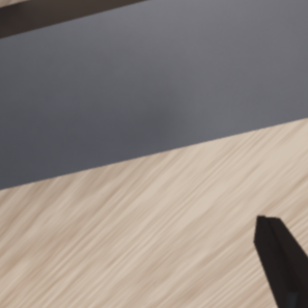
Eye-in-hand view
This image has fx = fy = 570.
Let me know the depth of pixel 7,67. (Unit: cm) 18.9 centimetres.
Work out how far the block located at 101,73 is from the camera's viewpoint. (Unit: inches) 7.6 inches.
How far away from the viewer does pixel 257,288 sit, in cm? 31.2 centimetres.
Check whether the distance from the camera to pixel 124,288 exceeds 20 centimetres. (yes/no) Yes.
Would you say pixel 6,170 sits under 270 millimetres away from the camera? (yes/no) Yes.
